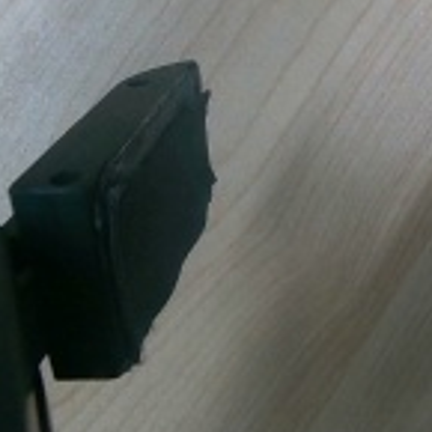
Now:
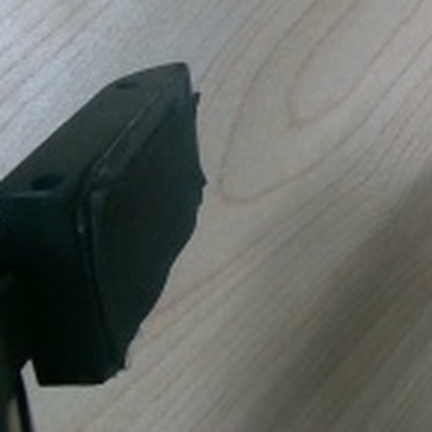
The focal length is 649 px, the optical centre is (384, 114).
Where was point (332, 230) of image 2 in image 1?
[238, 294]
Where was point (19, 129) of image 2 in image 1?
out of view
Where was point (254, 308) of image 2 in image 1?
[162, 387]
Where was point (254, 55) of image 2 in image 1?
hidden
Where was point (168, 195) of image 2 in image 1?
on the gripper
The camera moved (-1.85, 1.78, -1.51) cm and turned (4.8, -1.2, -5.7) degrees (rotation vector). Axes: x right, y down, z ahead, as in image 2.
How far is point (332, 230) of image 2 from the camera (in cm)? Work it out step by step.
In image 1: (238, 294)
Lens distortion: small
Corrected for the turn = (238, 294) rotated by (-4.8, 1.2, 5.7) degrees = (228, 338)
Shift in y = 338 − 230 = 108 px
Pixels from centre = 338 − 114 = 224 px
Depth = (focal length × move down − pixels from centre × move ahead) ÷ shift = (649 × 1.78 − 224 × (-1.51)) ÷ 108 = (1155.22 − (-338.24)) ÷ 108 = 1493.46 ÷ 108 = 13.8 cm
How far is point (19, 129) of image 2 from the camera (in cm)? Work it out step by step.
In image 1: out of view, so can't triangulate
Depth ≈ 13.7 cm
